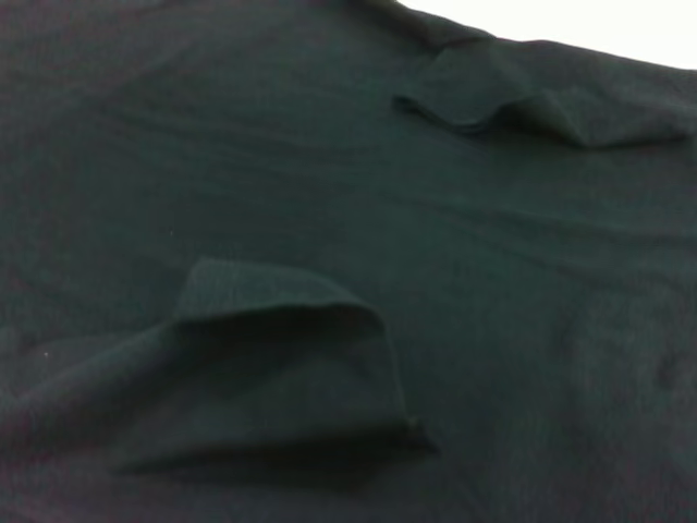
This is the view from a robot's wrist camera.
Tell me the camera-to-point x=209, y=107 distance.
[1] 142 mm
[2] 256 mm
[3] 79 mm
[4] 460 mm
4
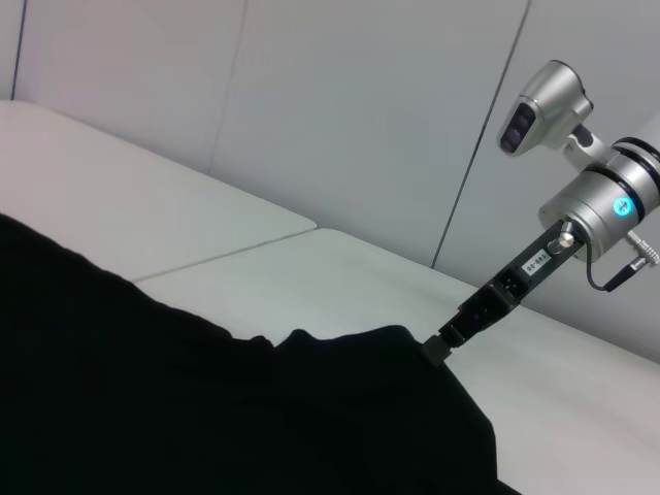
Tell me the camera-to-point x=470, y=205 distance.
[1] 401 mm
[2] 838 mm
2
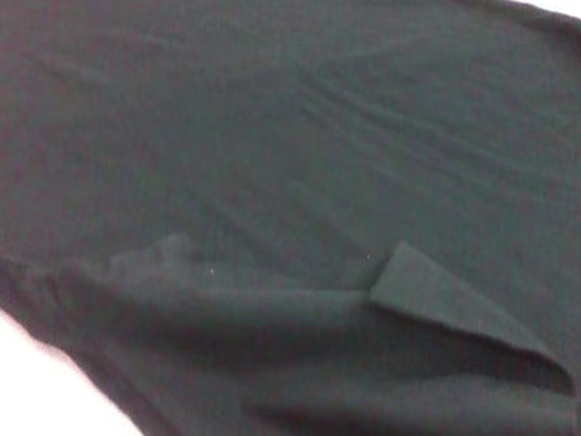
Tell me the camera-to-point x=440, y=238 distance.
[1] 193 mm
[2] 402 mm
2
